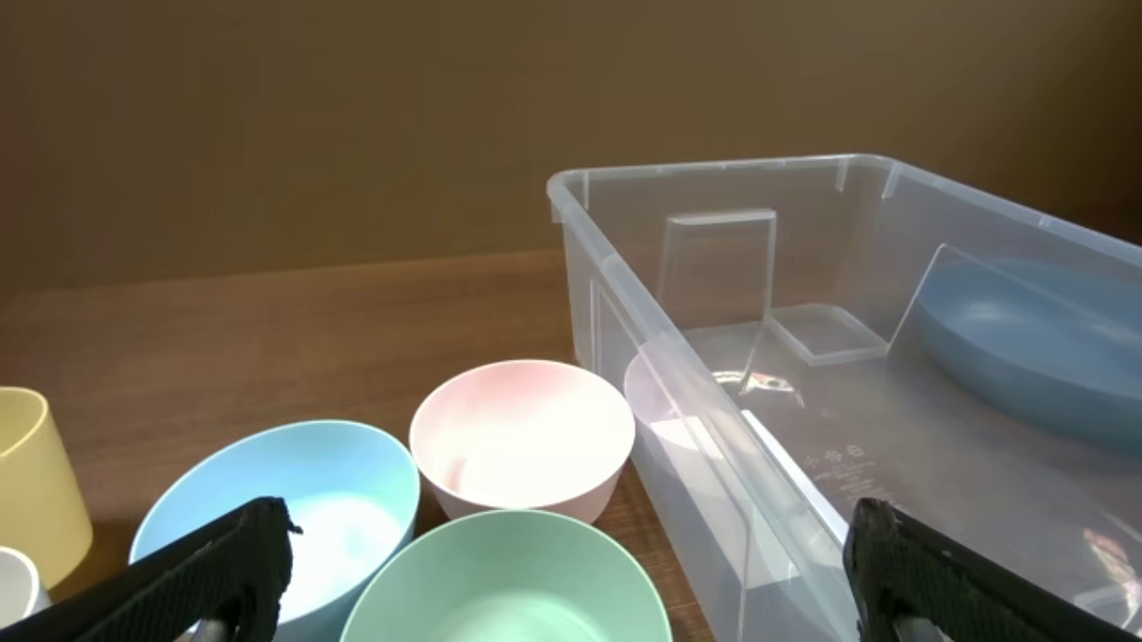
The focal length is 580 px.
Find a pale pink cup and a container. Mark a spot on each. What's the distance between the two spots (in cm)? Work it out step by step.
Pale pink cup: pixel (521, 436), depth ≈ 35.7 cm
Container: pixel (513, 576), depth ≈ 26.0 cm
Offset across the image ≈ 4.5 cm
Depth offset = 35.7 − 26.0 = 9.7 cm
Total distance = √(offset across the image² + depth offset²) = √(4.5² + 9.7²) = 10.7 cm
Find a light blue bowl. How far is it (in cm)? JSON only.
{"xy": [331, 464], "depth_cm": 31.3}
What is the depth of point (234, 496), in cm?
29.1
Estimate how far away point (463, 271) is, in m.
0.577
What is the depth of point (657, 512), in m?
0.314
